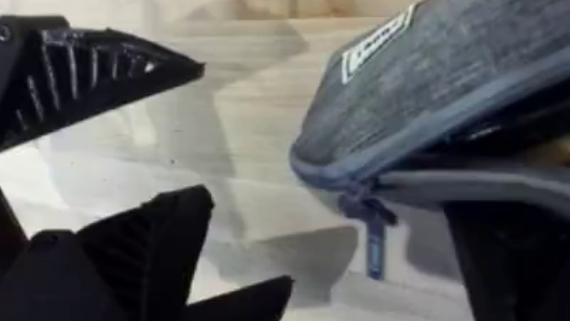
What's the camera's distance to the spot at pixel (155,236), in metres? Reply in plain English.
It's roughly 0.160 meters from the lens.
What's the distance to the spot at pixel (231,250) from the camera position, in metres? Reply in plain English.
That's 0.334 meters.
I'd like the distance from the camera to the spot at pixel (114,9). Measure in metres. Reply in plain English.
0.334 meters, roughly.
I need to know if the spot at pixel (281,227) is closer than 0.6 meters to the camera. (yes/no)
Yes
Camera-to-spot at pixel (236,259) range, in metres? Reply in plain English.
It's 0.335 meters away.
Which one is farther, camera-wise: the spot at pixel (512,57) or the spot at pixel (291,137)? Reply in plain English.
Farther: the spot at pixel (291,137)
